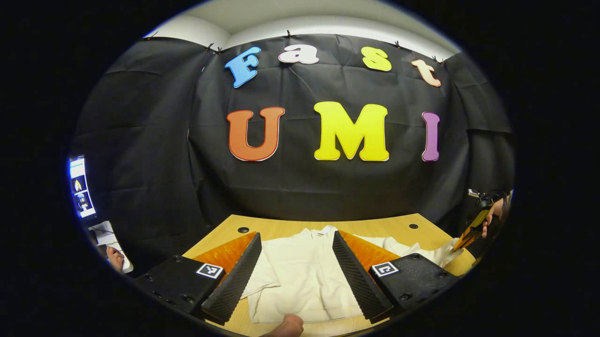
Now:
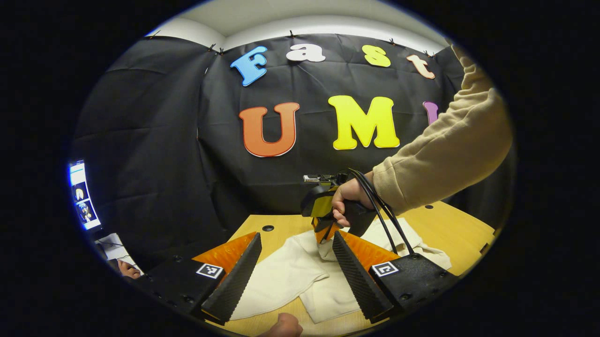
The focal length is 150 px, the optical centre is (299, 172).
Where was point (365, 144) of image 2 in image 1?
[350, 156]
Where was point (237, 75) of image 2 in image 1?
[229, 76]
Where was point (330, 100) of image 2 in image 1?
[316, 106]
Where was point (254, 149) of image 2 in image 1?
[238, 152]
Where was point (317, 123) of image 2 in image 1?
[301, 130]
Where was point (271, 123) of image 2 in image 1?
[255, 127]
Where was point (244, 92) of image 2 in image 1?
[234, 94]
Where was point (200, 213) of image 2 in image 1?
[186, 208]
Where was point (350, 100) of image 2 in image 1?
[338, 107]
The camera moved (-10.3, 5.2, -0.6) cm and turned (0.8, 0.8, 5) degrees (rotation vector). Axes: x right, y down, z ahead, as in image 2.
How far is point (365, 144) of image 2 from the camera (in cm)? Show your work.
In image 1: (350, 156)
Lens distortion: too large to triangulate
Estimated depth ≈ 62.5 cm
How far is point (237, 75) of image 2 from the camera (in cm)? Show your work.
In image 1: (229, 76)
Lens distortion: too large to triangulate
Estimated depth ≈ 64.8 cm
